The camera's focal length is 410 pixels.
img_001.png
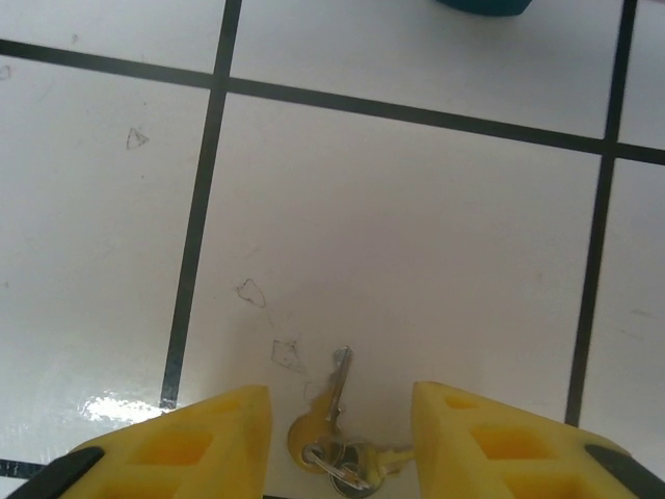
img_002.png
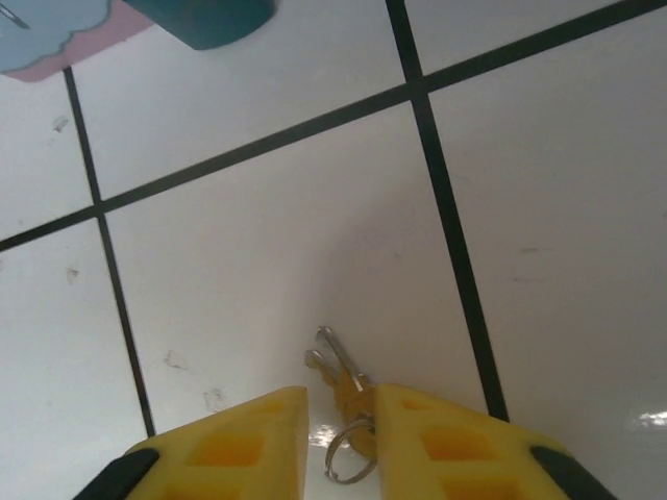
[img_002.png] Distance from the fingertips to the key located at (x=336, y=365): 1.1 centimetres.
